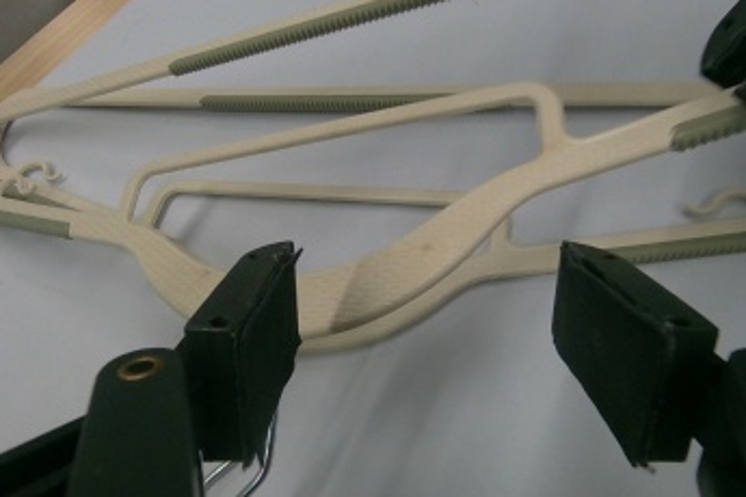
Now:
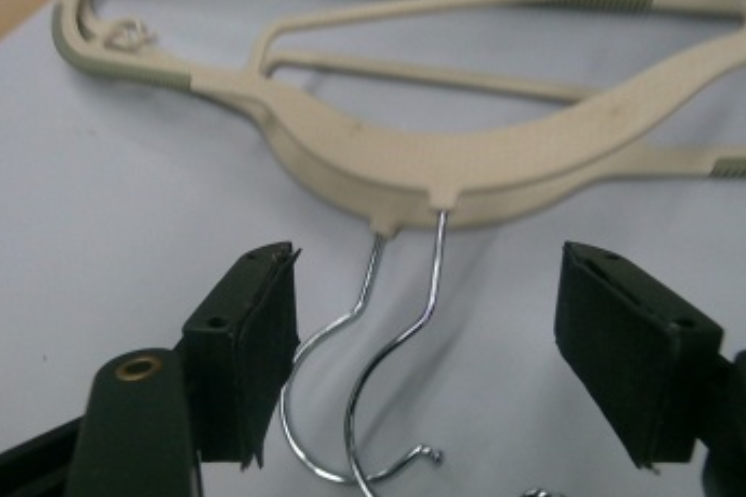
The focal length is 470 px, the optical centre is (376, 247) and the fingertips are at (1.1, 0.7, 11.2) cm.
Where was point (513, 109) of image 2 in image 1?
[389, 219]
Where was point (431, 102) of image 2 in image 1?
[312, 220]
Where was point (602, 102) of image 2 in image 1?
[414, 239]
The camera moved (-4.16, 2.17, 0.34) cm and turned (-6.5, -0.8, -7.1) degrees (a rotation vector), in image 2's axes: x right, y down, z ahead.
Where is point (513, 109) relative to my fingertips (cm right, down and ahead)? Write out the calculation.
Same point in image 1: (389, 219)
Lens distortion: small
Corrected for the turn = (389, 219) rotated by (6.5, 0.8, 7.1) degrees = (403, 167)
Shift in x = 403 - 513 = -110 px
Pixels from centre = 403 - 376 = 27 px
Depth = (focal length * move right - pixels from centre * move ahead) / shift = (470 * (-4.16) - 27 * 0.34) / (-110) = (-1955.2 - 9.18) / (-110) = -1964.38 / (-110) = 17.9 cm
Right of the camera = (x - centre x) * depth / focal length = (513 - 376) * 17.9 / 470 = 5.2 cm
Down from the camera = (y - centre y) * depth / focal length = (109 - 247) * 17.9 / 470 = -5.3 cm
From the fingertips = (right, down, depth) - fingertips = (5.2, -5.3, 17.9) - (1.1, 0.7, 11.2) = (4.1, -6.0, 6.7) cm
Between the fingers? no
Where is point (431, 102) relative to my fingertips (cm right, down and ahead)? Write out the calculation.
Same point in image 1: (312, 220)
Lens distortion: small
Corrected for the turn = (312, 220) rotated by (6.5, 0.8, 7.1) degrees = (325, 159)
Shift in x = 325 - 431 = -106 px
Pixels from centre = 325 - 376 = -51 px
Depth = (focal length * move right - pixels from centre * move ahead) / shift = (470 * (-4.16) - (-51) * 0.34) / (-106) = (-1955.2 - (-17.34)) / (-106) = -1937.86 / (-106) = 18.3 cm
Right of the camera = (x - centre x) * depth / focal length = (431 - 376) * 18.3 / 470 = 2.1 cm
Down from the camera = (y - centre y) * depth / focal length = (102 - 247) * 18.3 / 470 = -5.6 cm
From the fingertips = (right, down, depth) - fingertips = (2.1, -5.6, 18.3) - (1.1, 0.7, 11.2) = (1.0, -6.3, 7.1) cm
Between the fingers? no
